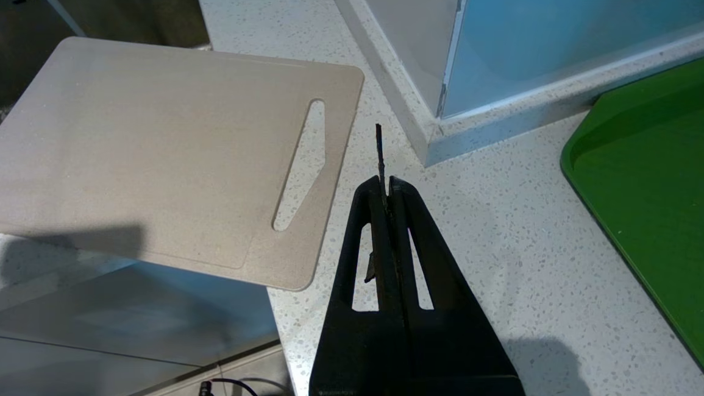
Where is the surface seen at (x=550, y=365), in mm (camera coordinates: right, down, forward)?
(151, 128, 292)

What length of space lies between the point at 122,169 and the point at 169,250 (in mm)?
105

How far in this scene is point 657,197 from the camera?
13.46 inches

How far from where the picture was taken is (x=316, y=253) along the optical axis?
1.100 ft

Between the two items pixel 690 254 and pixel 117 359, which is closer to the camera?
pixel 690 254

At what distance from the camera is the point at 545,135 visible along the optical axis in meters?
0.382

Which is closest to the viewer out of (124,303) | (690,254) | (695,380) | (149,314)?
(695,380)

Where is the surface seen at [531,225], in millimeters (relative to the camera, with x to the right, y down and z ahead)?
(158, 25, 343)

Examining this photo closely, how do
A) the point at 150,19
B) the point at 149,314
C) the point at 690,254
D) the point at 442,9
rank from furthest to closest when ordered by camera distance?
the point at 150,19 > the point at 149,314 > the point at 690,254 > the point at 442,9

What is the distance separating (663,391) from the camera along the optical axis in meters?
0.281

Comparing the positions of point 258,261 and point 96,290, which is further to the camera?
point 96,290

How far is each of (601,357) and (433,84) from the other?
9.77 inches

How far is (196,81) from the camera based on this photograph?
1.383ft

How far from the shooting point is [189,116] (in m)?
0.401

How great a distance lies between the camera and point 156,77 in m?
0.427

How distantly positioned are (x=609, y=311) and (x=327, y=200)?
25.1 cm

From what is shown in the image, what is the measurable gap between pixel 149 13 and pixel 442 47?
0.616 meters

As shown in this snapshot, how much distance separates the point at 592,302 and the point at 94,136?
1.619 ft

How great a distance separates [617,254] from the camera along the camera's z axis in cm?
32.8

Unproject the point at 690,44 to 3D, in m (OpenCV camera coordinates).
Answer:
(0.314, -0.142, 0.358)

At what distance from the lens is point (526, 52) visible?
0.952ft

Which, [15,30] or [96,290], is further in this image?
[15,30]

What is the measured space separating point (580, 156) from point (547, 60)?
109 millimetres
